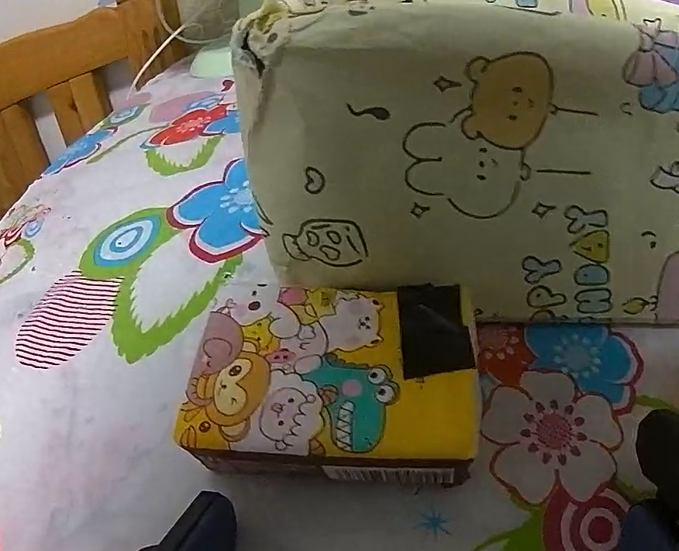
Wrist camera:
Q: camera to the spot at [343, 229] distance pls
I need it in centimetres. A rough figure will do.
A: Its depth is about 12 cm.
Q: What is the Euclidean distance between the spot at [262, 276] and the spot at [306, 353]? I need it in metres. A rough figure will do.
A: Looks like 0.07 m.
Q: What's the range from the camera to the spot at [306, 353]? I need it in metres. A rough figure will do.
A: I'd estimate 0.12 m.
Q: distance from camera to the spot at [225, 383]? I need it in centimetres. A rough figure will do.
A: Estimated at 12 cm.
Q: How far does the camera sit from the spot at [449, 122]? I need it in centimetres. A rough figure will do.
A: Around 10 cm.
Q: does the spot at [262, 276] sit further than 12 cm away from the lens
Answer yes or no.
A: Yes.
